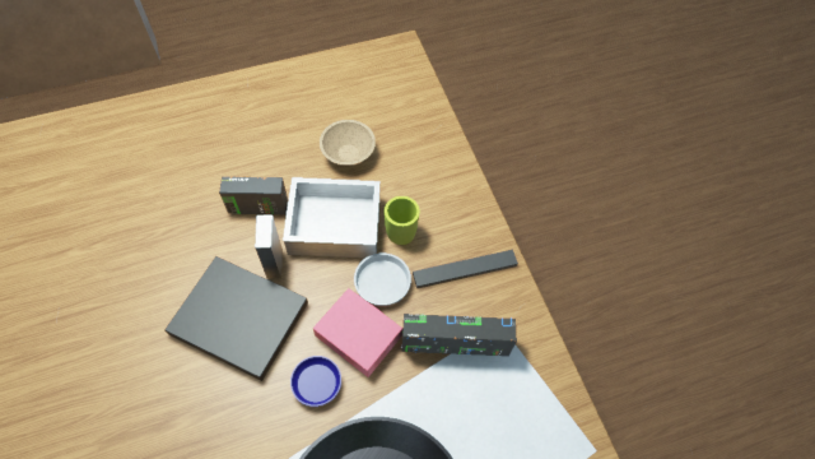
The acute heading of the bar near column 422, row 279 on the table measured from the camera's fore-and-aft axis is 72 degrees.
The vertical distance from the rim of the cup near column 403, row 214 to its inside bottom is 0.063 meters.
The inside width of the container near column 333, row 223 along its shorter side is 0.092 meters.
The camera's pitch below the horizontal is 61 degrees.
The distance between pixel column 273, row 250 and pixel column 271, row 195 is 0.107 meters.
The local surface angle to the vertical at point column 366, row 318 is 90 degrees.
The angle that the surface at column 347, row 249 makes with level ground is 89 degrees.
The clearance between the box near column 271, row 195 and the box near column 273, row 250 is 0.058 meters.
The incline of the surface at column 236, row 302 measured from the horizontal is 0 degrees.
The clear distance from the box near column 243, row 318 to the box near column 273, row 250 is 0.007 meters.
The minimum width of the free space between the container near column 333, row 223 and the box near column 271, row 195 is 0.010 meters.
